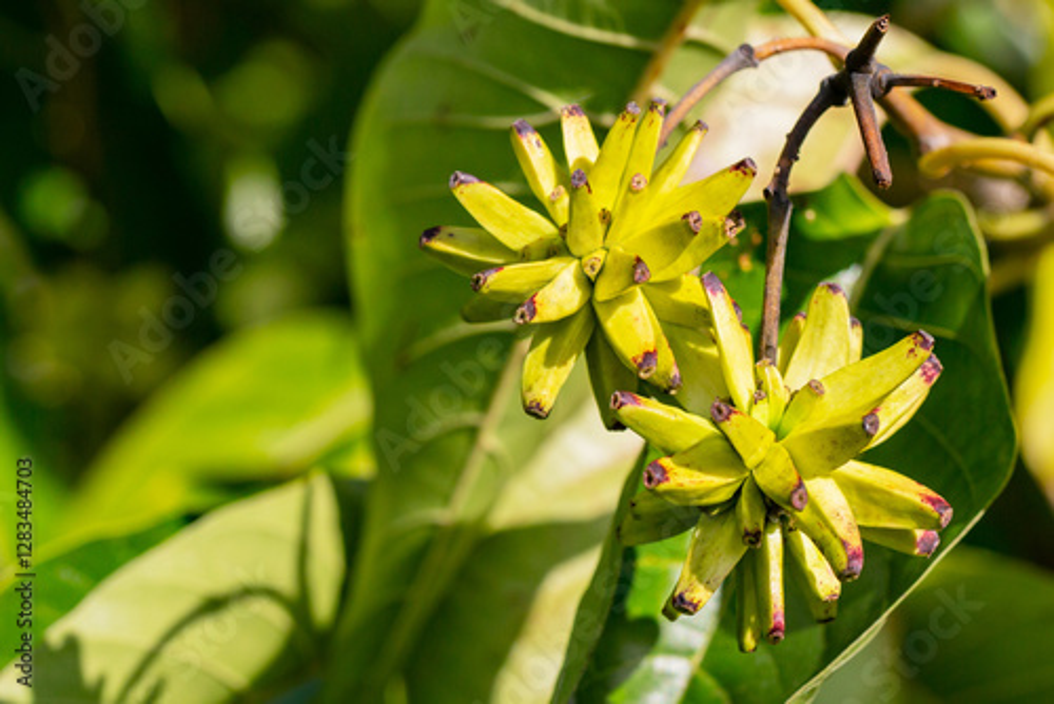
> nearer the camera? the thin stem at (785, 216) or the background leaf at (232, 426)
thin stem
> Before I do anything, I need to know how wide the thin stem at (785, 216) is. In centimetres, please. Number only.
0.3
